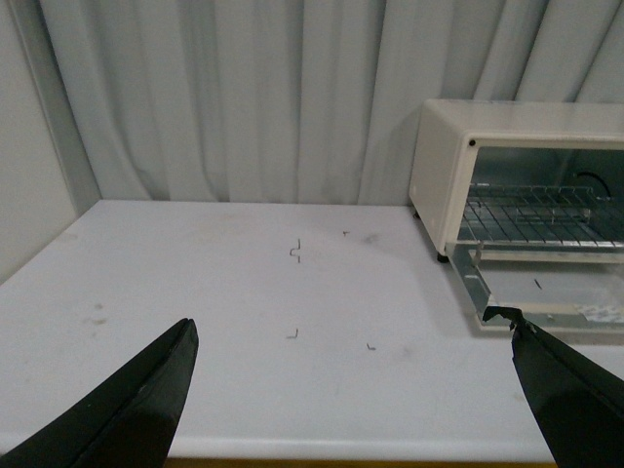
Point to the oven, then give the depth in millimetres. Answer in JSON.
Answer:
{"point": [444, 166], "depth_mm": 514}
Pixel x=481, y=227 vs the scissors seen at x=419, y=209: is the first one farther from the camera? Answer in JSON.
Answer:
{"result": null}
